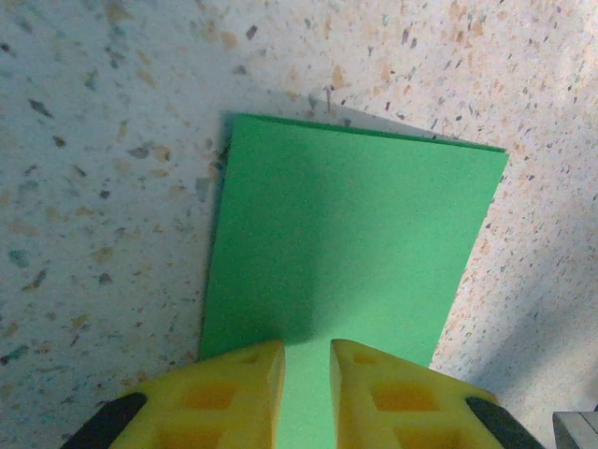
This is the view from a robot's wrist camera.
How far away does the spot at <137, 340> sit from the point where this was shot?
It's roughly 7 cm from the lens.
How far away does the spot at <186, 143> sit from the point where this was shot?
It's roughly 6 cm from the lens.
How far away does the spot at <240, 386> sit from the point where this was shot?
It's roughly 7 cm from the lens.
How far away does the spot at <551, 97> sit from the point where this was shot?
It's roughly 12 cm from the lens.
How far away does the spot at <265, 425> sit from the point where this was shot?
It's roughly 7 cm from the lens.
